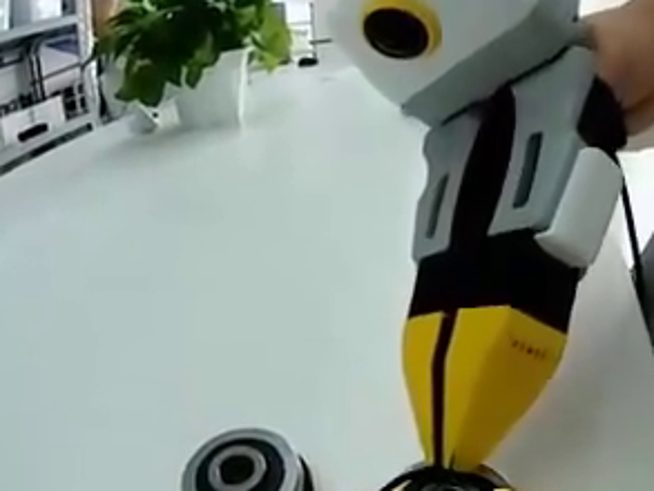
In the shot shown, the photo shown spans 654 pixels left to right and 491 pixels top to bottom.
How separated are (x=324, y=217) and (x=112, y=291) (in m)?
0.168

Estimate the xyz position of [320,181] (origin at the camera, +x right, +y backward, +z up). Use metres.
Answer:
(-0.008, -0.439, 0.059)

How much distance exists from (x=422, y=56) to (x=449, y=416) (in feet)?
0.377

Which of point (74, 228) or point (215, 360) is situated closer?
point (215, 360)

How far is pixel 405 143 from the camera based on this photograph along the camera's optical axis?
527 millimetres

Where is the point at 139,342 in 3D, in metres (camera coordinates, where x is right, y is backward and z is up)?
(-0.109, -0.248, -0.051)

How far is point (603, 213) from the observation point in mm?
112

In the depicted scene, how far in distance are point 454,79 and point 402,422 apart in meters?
0.129

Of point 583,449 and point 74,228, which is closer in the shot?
point 583,449

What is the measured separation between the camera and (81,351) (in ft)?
0.817

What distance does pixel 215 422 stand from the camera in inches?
7.34

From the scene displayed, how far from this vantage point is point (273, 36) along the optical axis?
0.767 m

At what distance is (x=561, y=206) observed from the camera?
0.112 m

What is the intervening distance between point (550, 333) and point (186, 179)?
476mm

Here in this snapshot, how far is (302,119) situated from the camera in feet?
2.422

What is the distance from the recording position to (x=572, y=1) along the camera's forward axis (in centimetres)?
13.0

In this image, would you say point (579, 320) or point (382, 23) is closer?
point (382, 23)
